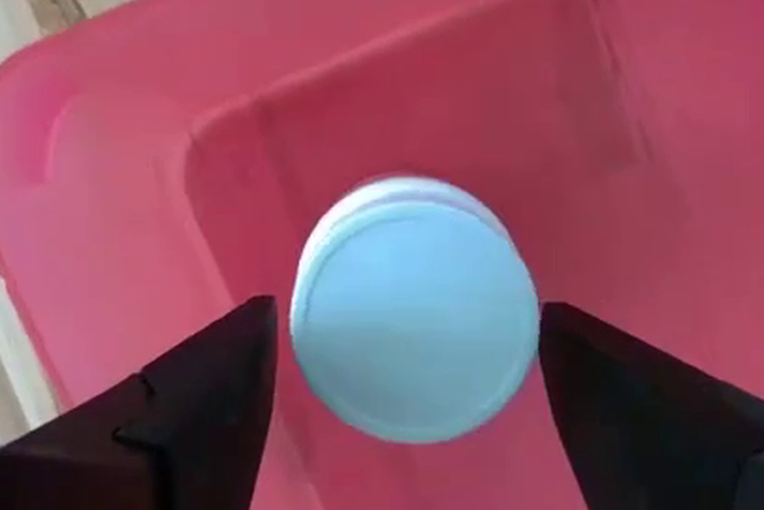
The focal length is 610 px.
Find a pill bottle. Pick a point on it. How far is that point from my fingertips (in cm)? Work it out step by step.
Where the fingertips would meet: pixel (420, 334), depth ≈ 11.0 cm
Pill bottle: pixel (414, 335), depth ≈ 8.5 cm
Ahead = object depth − fingertip depth = 8.5 − 11.0 = -2.5 cm
Right of the fingertips ≈ -0.3 cm
Down from the fingertips ≈ -0.4 cm
Total distance = √(ahead² + right² + down²) = √((-2.5)² + (-0.3)² + (-0.4)²) = 2.5 cm
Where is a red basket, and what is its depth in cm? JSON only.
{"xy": [96, 241], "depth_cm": 12.4}
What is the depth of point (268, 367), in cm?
9.5
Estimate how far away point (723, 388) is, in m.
0.07
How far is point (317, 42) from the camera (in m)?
0.14
